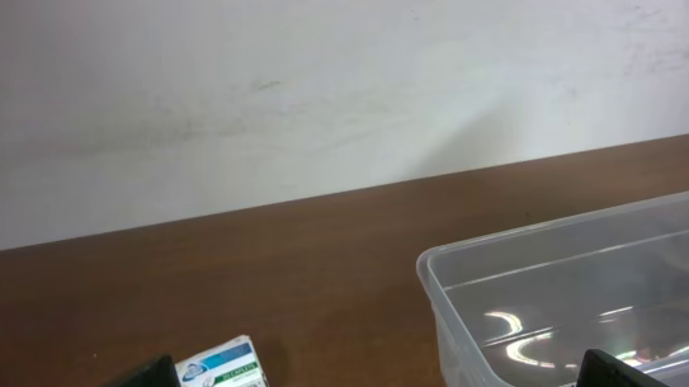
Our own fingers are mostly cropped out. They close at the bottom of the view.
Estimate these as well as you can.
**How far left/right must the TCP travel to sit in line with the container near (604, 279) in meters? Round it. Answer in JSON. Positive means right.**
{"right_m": 0.18}

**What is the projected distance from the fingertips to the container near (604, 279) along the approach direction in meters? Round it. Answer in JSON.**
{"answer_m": 0.20}

